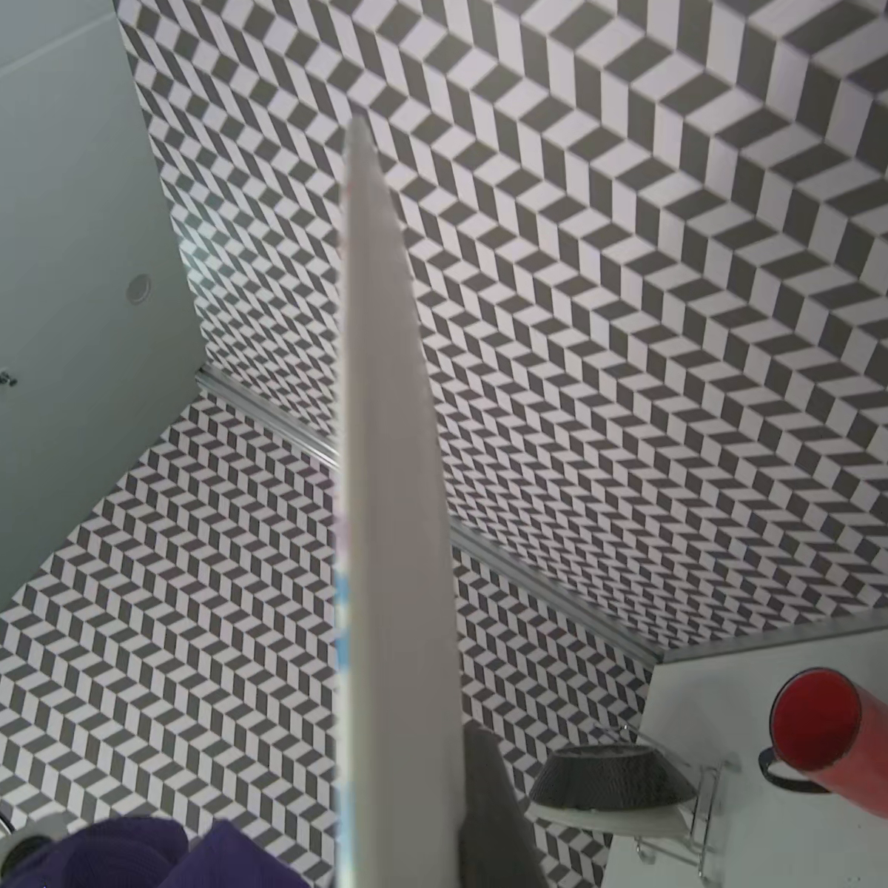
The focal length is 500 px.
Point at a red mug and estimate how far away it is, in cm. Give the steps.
Location: (866, 756)
Edges: (842, 796), (872, 695)
Size in pixels = sqrt((872 - 842)^2 + (796 - 695)^2) = 105 px
Actual size: about 8.0 cm
Distance = focal length * actual size / size in pixels = 500 * 8.0 / 105 = 38.1 cm
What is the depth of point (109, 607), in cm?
71.5
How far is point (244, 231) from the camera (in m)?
0.582
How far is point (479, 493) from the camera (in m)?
0.740
